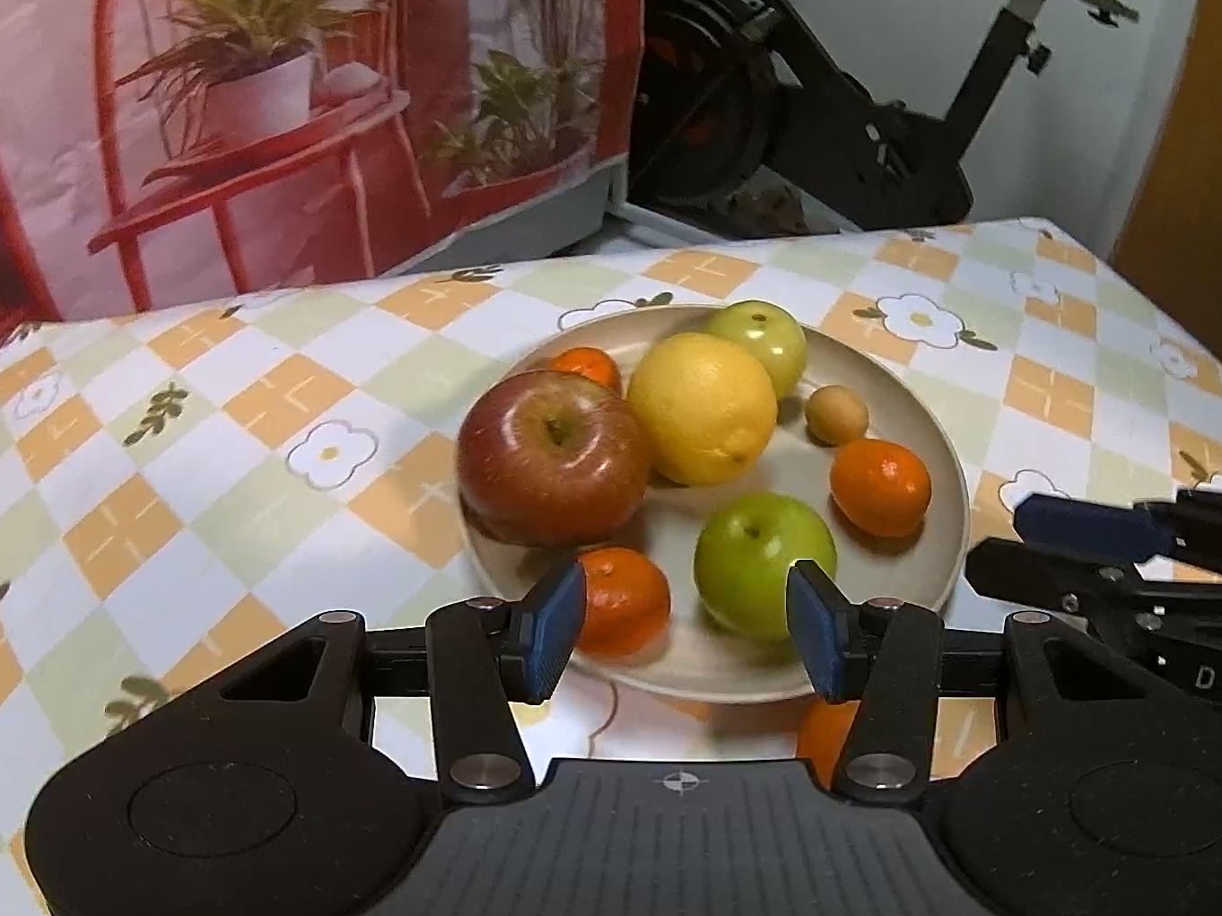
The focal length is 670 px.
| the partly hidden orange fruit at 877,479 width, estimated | 4.0 cm |
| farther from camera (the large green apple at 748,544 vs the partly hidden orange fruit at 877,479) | the partly hidden orange fruit |
